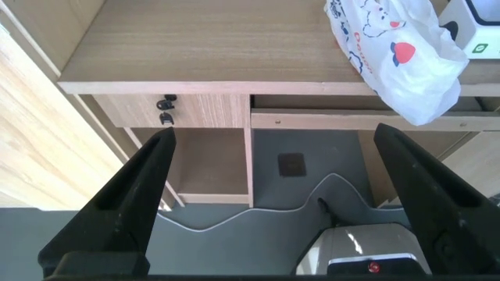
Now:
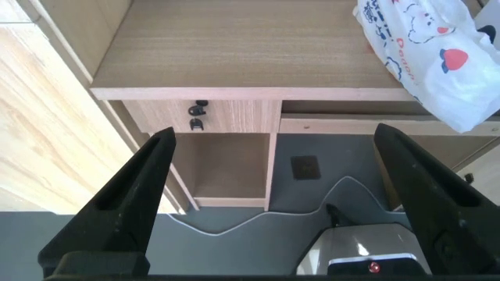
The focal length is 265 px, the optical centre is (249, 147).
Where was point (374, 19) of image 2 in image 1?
[338, 14]
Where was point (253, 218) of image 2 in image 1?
[238, 214]
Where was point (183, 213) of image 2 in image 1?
[169, 209]
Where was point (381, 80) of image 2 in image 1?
[346, 75]
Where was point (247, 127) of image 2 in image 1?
[219, 122]
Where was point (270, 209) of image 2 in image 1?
[255, 206]
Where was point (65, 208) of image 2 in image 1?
[49, 203]
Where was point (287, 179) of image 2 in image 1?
[274, 176]
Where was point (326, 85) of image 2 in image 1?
[290, 79]
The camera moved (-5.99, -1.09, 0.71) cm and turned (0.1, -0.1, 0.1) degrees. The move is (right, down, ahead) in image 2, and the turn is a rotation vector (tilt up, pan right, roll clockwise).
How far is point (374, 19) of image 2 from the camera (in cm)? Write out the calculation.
In image 1: (338, 14)
Lens distortion: small
With the camera's turn undone = (338, 14) rotated by (-0.1, 0.1, -0.1) degrees = (338, 14)
Shift in x = 338 - 374 = -36 px
Pixels from centre = 338 - 249 = 89 px
Depth = (focal length * move right - pixels from centre * move ahead) / shift = (265 * (-5.99) - 89 * 0.71) / (-36) = (-1587.35 - 63.19) / (-36) = -1650.54 / (-36) = 45.8 cm
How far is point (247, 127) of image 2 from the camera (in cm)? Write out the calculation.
In image 1: (219, 122)
Lens distortion: small
With the camera's turn undone = (219, 122) rotated by (-0.1, 0.1, -0.1) degrees = (219, 123)
Shift in x = 219 - 247 = -28 px
Pixels from centre = 219 - 249 = -30 px
Depth = (focal length * move right - pixels from centre * move ahead) / shift = (265 * (-5.99) - (-30) * 0.71) / (-28) = (-1587.35 - (-21.3)) / (-28) = -1566.05 / (-28) = 55.9 cm
